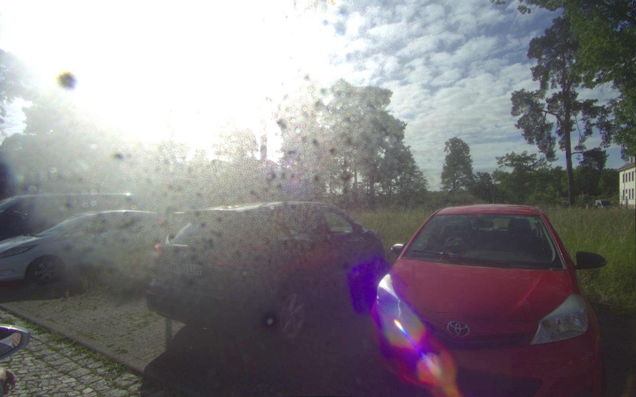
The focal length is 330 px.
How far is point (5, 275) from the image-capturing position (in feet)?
21.3

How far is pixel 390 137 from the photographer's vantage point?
5053 centimetres

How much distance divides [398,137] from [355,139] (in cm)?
628

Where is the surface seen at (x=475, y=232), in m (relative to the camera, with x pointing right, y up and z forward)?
(2.07, -0.36, 4.30)

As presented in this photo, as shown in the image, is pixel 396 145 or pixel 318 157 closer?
pixel 396 145

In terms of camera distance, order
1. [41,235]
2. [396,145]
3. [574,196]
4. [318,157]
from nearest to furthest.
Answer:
[41,235] → [574,196] → [396,145] → [318,157]

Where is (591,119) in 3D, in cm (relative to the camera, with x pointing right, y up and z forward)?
(2985, 890, 3560)

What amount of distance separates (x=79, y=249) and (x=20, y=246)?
102cm

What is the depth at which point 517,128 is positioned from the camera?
3990 cm

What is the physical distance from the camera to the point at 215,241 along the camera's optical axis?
333 cm

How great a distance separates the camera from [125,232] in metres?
8.35

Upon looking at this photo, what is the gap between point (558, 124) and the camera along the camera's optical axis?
1490 inches

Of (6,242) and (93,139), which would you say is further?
(93,139)

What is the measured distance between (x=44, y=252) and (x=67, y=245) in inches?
17.1

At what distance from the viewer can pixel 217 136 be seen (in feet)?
233

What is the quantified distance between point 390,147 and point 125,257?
47805mm

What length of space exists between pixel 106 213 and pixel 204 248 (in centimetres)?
638

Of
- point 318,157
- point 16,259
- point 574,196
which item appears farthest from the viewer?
point 318,157

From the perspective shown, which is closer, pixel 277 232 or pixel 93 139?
pixel 277 232

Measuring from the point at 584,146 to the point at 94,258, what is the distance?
44965 mm

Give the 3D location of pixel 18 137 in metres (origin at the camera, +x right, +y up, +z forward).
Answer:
(-26.08, 5.62, 28.23)

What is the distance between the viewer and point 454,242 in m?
4.39

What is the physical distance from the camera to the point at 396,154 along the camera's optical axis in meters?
48.6
